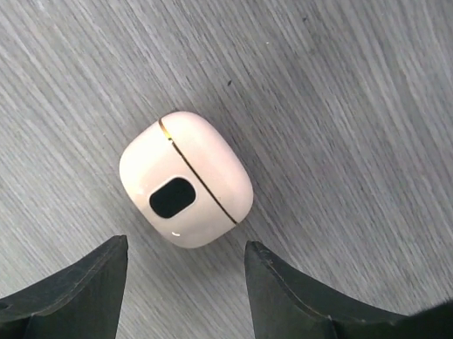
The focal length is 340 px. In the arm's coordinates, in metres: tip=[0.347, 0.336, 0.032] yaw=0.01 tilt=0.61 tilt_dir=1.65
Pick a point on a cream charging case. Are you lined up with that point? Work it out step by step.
Cream charging case: at (182, 176)
Spot straight below the gripper: (184, 248)
Gap right in the image: about -0.001 m
Gap up in the image: about 0.033 m
Image right, in the arm's axes = (cos(yaw), sin(yaw)) = (cos(0.01), sin(0.01)) = (1.000, 0.010)
Image up, in the arm's axes = (-sin(yaw), cos(yaw)) = (-0.010, 1.000)
Move = gap right * image right + gap up * image up = -0.001 * (1.000, 0.010) + 0.033 * (-0.010, 1.000) = (-0.001, 0.033) m
Goal = tip + move = (0.347, 0.336) + (-0.001, 0.033) = (0.346, 0.369) m
Length of the move = sqrt((-0.001)^2 + 0.033^2) = 0.033 m
Lined up (within 0.02 m)? 0.033 >= 0.02, so no
